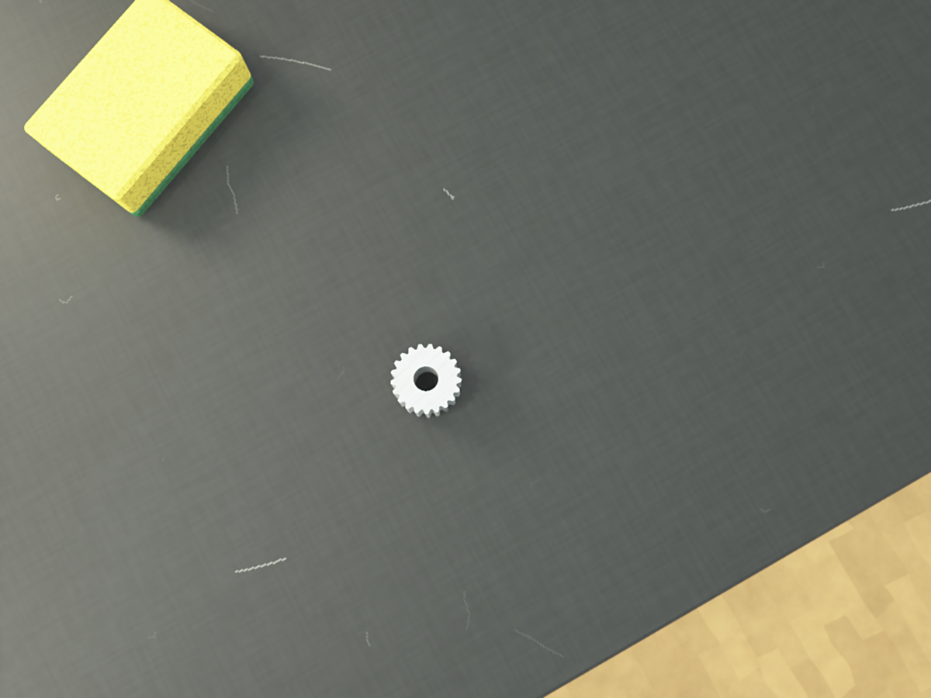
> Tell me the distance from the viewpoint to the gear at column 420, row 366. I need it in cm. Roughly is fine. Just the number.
39
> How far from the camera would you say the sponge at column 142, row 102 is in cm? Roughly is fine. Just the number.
40
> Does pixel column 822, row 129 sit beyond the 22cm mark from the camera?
yes
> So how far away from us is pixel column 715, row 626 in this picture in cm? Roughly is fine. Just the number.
130
